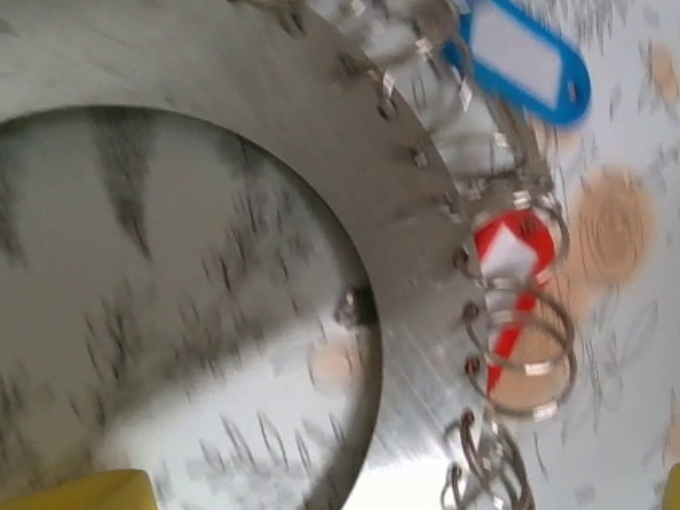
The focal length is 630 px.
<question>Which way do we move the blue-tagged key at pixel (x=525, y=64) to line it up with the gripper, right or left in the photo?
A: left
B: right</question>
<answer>A</answer>
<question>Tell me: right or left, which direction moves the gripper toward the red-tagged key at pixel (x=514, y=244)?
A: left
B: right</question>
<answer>B</answer>
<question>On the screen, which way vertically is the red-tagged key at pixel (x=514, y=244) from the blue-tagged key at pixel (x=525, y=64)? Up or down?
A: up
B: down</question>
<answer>B</answer>
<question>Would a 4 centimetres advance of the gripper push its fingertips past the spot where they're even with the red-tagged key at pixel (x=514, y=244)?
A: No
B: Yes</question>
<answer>A</answer>
